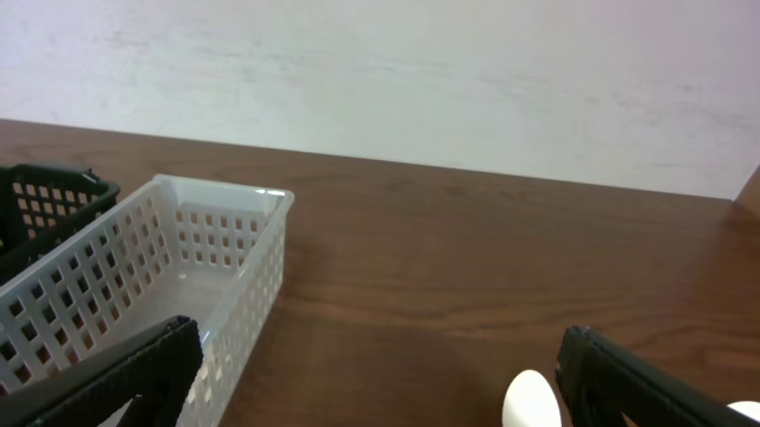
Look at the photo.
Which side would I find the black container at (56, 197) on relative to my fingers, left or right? left
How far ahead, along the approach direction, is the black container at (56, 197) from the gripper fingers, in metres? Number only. 0.227
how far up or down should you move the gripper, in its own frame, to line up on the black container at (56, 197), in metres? 0.052 down
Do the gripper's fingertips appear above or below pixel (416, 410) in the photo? above
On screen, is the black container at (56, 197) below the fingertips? no
